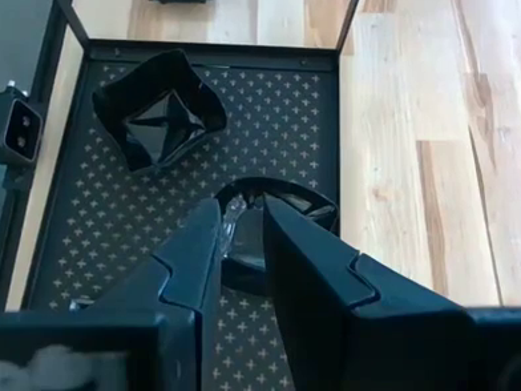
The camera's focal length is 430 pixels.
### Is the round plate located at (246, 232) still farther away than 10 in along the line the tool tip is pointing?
No

